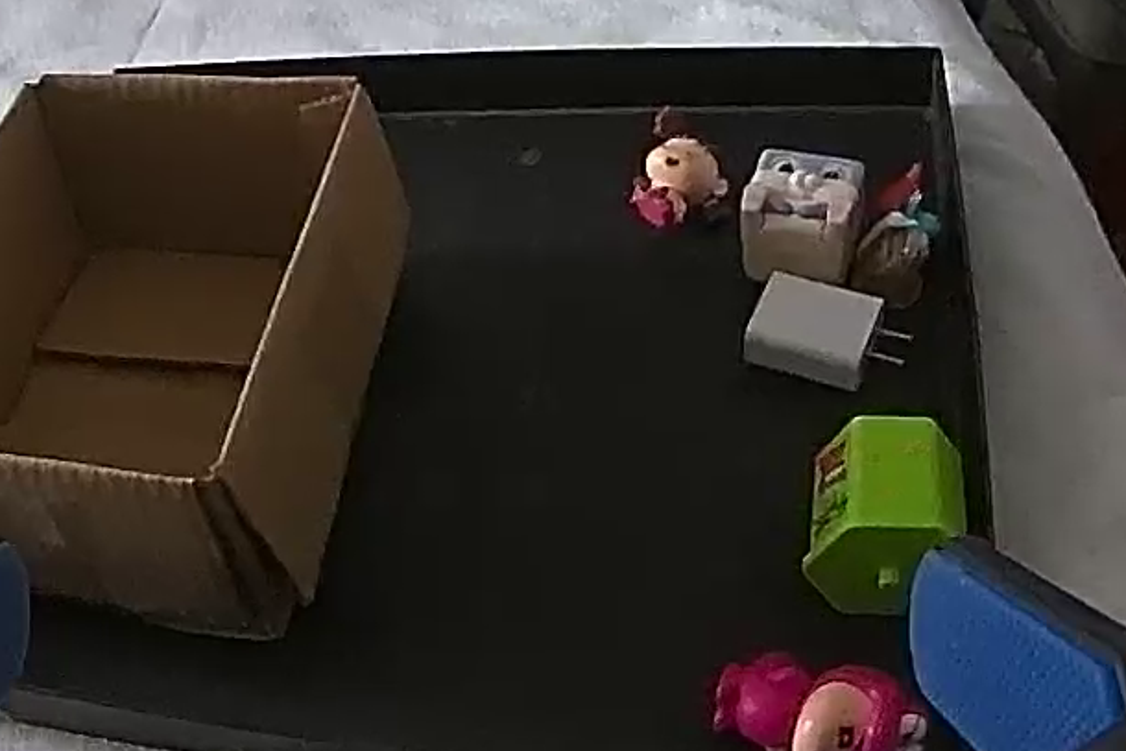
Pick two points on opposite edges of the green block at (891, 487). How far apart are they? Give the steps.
Physical size ≈ 6.4 cm
Edge pixels: (877, 614), (899, 418)
Apparent size = √((899 − 877)² + (614 − 418)²) = 197 px
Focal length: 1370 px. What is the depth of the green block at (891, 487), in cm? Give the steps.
Depth = focal length × physical size / apparent size = 1370 × 6.4 / 197 = 44.5 cm
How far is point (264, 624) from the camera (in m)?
0.44
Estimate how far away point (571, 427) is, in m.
0.51
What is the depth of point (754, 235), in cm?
53.4
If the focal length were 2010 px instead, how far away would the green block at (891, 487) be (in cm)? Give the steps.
Depth = focal length × physical size / apparent size = 2010 × 6.4 / 197 = 65.3 cm
